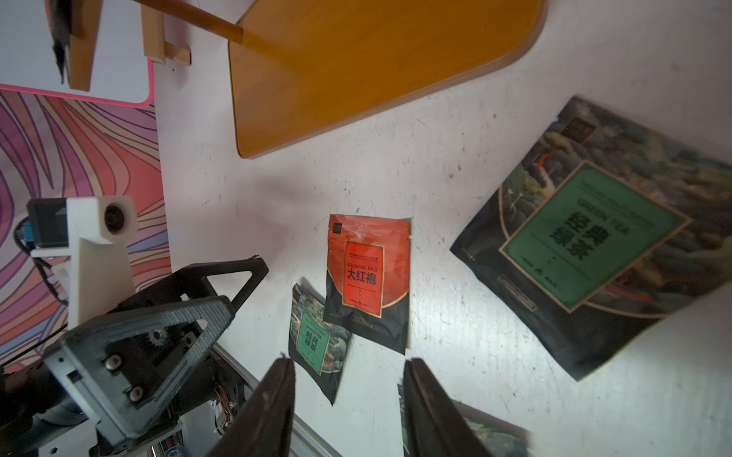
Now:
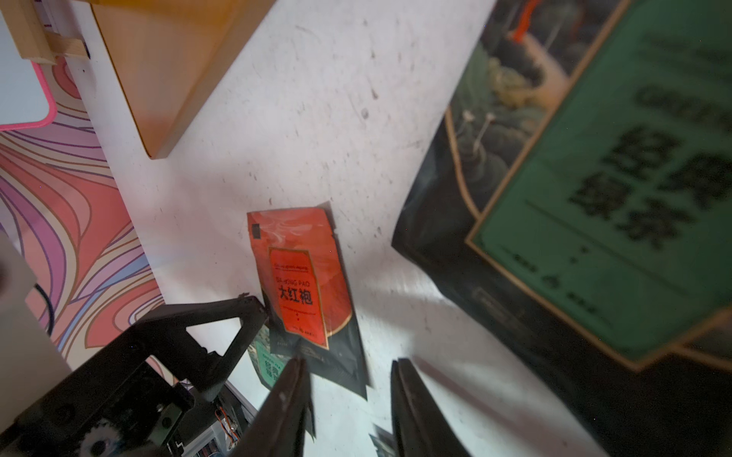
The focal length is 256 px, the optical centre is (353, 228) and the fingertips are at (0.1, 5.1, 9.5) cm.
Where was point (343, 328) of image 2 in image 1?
[396, 303]
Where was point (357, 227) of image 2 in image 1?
[427, 236]
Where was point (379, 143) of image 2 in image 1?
[455, 192]
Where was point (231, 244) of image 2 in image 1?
[300, 235]
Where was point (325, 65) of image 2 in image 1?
[431, 144]
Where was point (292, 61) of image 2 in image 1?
[408, 135]
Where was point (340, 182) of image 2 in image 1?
[422, 208]
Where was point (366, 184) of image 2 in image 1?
[441, 212]
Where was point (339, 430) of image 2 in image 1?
[364, 390]
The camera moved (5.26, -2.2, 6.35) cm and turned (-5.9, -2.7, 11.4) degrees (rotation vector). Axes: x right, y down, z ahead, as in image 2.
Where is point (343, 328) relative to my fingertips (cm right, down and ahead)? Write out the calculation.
Match in image 1: (396, 303)
Lens distortion: small
Without the rotation = (396, 303) rotated by (5.9, 2.7, -11.4) degrees = (419, 265)
Shift in x = 419 - 343 = 76 px
Pixels from centre = 419 - 353 = 66 px
Depth = (focal length * move right - pixels from centre * move ahead) / shift = (256 * 5.26 - 66 * 6.35) / 76 = (1346.56 - 419.1) / 76 = 927.46 / 76 = 12.2 cm
Right of the camera: about -0.5 cm
Down from the camera: about 4.5 cm
Offset = (right, down, depth) - fingertips = (-0.5, 4.5, 12.2) - (0.1, 5.1, 9.5) = (-0.6, -0.6, 2.7) cm
Between the fingers? no
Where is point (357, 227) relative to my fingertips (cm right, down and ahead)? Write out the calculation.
Match in image 1: (427, 236)
Lens distortion: small
Without the rotation = (427, 236) rotated by (5.9, 2.7, -11.4) degrees = (438, 193)
Shift in x = 438 - 357 = 81 px
Pixels from centre = 438 - 353 = 85 px
Depth = (focal length * move right - pixels from centre * move ahead) / shift = (256 * 5.26 - 85 * 6.35) / 81 = (1346.56 - 539.75) / 81 = 806.81 / 81 = 10.0 cm
Right of the camera = (x - centre x) * depth / focal length = (357 - 353) * 10.0 / 256 = 0.2 cm
Down from the camera = (y - centre y) * depth / focal length = (227 - 228) * 10.0 / 256 = 0.0 cm
Offset = (right, down, depth) - fingertips = (0.2, 0.0, 10.0) - (0.1, 5.1, 9.5) = (0.1, -5.1, 0.5) cm
Between the fingers? no
